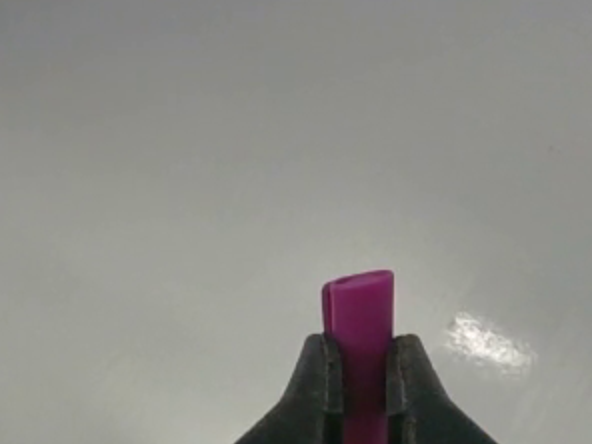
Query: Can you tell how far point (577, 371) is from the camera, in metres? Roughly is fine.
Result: From the lens, point (577, 371) is about 0.35 metres away.
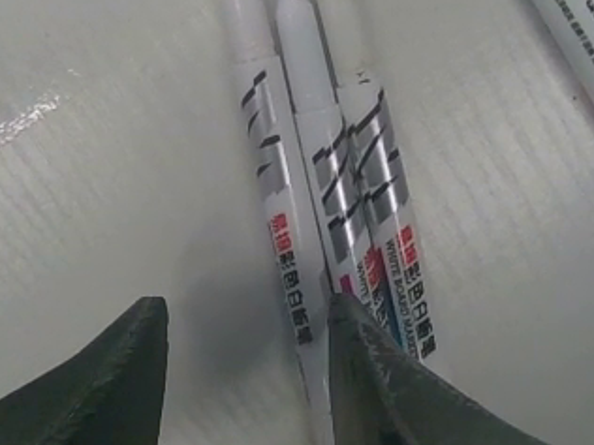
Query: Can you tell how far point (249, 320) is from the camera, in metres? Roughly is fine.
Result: From the lens, point (249, 320) is about 0.17 metres away.
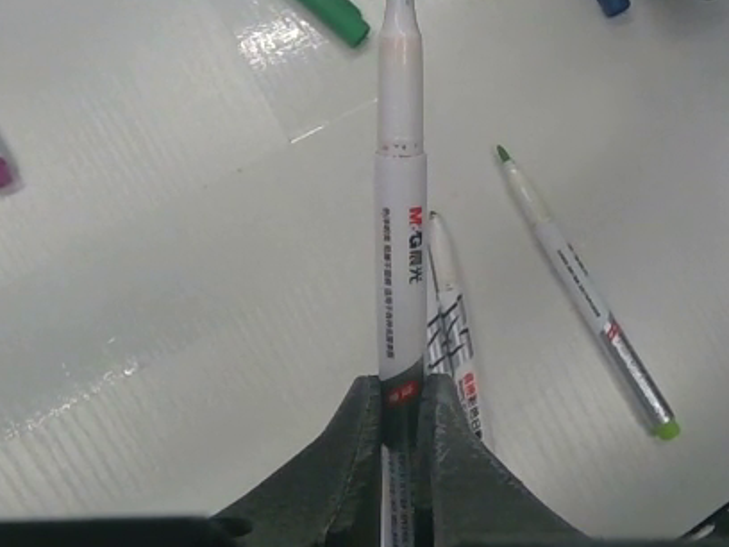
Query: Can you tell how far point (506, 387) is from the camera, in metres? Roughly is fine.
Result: From the lens, point (506, 387) is about 0.27 metres away.
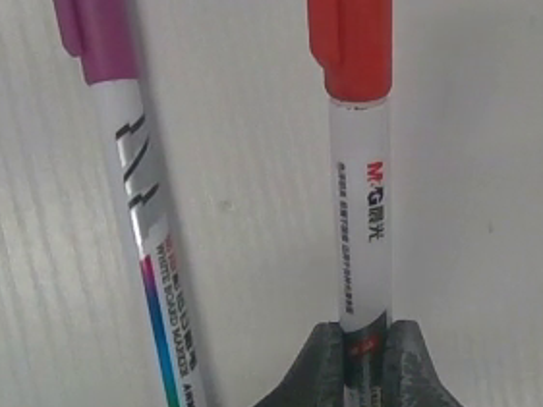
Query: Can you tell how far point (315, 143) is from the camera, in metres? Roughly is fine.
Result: From the lens, point (315, 143) is about 0.17 metres away.
